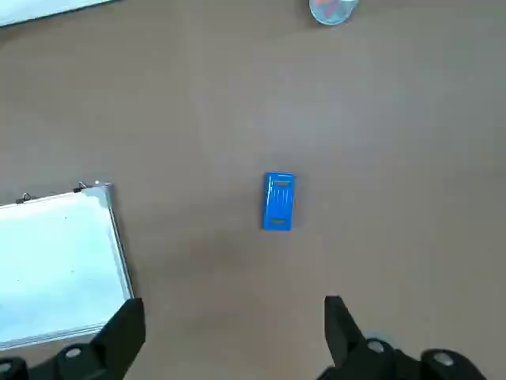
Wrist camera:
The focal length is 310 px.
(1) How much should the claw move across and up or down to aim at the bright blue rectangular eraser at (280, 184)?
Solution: 2 inches to the right and 1 inch up.
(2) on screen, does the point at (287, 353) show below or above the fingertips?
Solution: In the picture, the point at (287, 353) is below the fingertips.
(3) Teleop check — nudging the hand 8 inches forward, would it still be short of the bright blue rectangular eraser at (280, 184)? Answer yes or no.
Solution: Yes.
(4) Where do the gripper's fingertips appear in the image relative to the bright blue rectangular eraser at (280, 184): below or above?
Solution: In the image, the gripper's fingertips are below the bright blue rectangular eraser at (280, 184).
